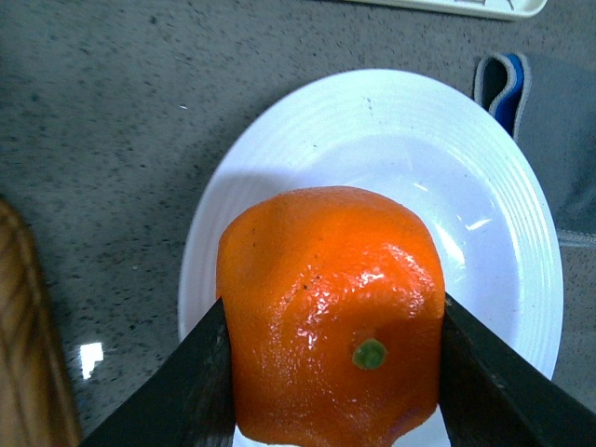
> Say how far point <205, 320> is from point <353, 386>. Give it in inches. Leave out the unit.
1.4
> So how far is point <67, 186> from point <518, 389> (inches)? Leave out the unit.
6.5
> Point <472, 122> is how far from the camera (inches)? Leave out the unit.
7.5
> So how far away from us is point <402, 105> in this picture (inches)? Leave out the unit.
7.0
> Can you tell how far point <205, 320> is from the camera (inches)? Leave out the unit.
3.2
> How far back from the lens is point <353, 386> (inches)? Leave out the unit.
3.1
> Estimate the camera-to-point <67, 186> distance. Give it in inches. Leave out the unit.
5.9
